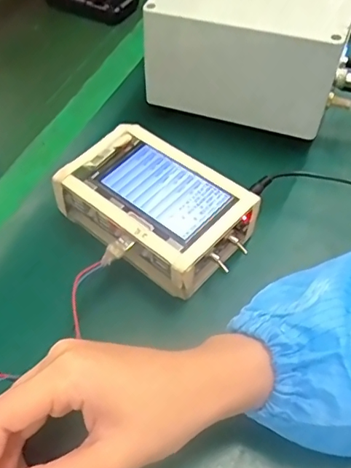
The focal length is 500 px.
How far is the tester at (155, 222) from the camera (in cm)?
39.3
